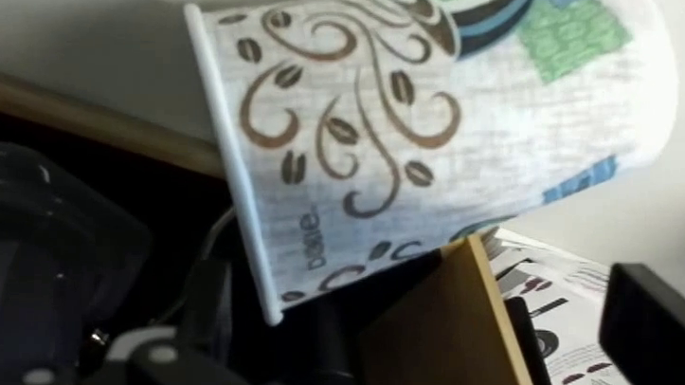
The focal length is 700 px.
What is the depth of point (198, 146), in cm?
24.1
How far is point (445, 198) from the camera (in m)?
0.169
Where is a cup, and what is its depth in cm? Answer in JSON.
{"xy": [429, 122], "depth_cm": 16.2}
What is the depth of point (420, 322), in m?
0.304
